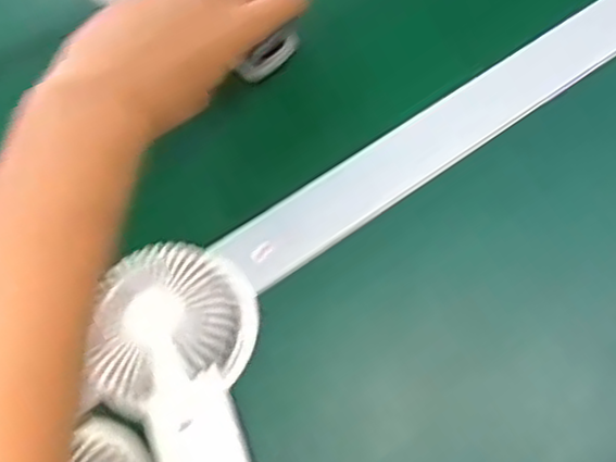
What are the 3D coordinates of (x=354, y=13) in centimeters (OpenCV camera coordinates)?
(6.7, -29.9, 97.3)

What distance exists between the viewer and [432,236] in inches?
40.05

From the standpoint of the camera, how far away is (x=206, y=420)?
1.276ft

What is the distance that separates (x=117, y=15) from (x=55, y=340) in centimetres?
18.1

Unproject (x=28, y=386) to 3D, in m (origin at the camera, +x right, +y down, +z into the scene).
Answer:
(-0.093, 0.052, 0.277)

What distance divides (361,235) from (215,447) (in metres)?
0.689

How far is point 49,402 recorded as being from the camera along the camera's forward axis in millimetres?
282

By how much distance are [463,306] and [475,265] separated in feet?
0.192

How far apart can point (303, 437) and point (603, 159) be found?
58.2 cm

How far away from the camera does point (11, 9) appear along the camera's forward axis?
0.718 m

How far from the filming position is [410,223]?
101.8 centimetres

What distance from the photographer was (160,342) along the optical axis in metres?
0.395

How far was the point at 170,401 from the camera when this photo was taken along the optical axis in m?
0.391

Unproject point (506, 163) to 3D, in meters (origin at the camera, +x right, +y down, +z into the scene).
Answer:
(0.265, -0.089, 0.928)

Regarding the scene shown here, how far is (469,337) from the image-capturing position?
1011mm

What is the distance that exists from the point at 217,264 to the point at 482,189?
0.608 m

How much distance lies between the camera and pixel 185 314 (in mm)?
403
